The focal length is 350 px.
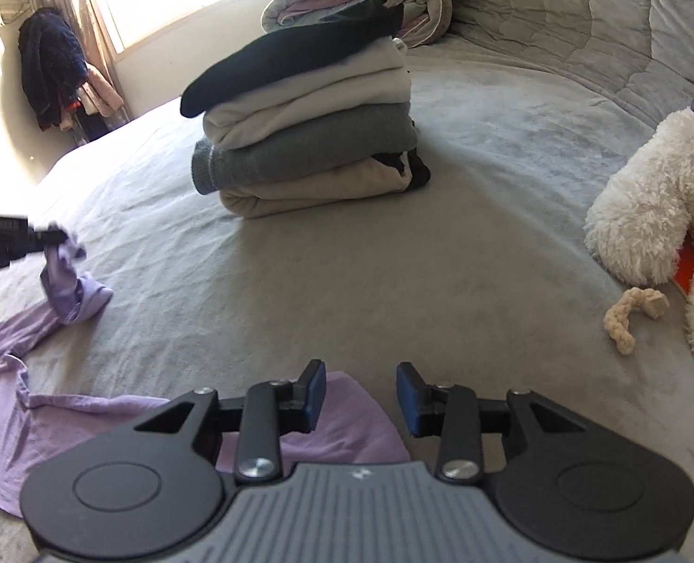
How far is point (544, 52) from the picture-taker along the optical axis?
1.412ft

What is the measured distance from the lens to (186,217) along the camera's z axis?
15.02 inches

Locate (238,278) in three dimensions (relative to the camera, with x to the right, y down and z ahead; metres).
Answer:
(-0.088, -0.002, 0.274)

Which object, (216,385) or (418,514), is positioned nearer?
(418,514)

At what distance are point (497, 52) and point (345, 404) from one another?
707 millimetres

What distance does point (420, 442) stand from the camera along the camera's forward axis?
0.152 m

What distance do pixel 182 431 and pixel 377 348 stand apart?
0.466ft

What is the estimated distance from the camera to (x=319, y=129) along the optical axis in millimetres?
256

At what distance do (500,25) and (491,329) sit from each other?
0.767 m

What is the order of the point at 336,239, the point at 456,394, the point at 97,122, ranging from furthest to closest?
the point at 97,122 → the point at 336,239 → the point at 456,394

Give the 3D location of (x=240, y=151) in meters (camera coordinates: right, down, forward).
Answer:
(-0.092, -0.111, 0.274)

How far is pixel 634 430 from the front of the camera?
116 millimetres

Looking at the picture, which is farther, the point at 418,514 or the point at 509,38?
the point at 509,38

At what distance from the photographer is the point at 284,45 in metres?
0.202

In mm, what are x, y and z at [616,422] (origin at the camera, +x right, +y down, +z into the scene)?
(133, 70, 123)

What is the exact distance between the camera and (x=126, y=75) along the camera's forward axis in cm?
189.0

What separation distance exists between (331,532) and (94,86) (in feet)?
9.544

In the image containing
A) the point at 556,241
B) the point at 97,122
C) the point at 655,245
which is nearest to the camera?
the point at 655,245

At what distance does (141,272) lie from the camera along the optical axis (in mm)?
330

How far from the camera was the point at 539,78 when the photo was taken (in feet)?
1.310

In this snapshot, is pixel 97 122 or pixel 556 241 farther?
pixel 97 122

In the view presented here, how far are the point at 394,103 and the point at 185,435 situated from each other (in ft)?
0.861

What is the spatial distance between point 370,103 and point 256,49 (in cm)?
9.8
